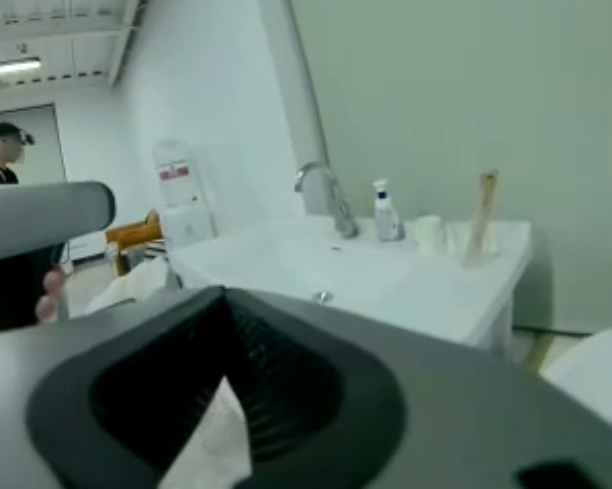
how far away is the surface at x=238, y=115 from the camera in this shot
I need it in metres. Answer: That's 1.366m.
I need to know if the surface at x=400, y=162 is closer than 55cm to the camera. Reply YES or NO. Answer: NO
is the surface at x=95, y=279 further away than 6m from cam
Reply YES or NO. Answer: NO
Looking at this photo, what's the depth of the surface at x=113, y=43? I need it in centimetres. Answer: That's 279.2cm.
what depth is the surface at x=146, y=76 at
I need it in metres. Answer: Its depth is about 2.500m.
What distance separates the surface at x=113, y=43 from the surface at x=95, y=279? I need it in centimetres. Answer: My estimate is 295.0cm.
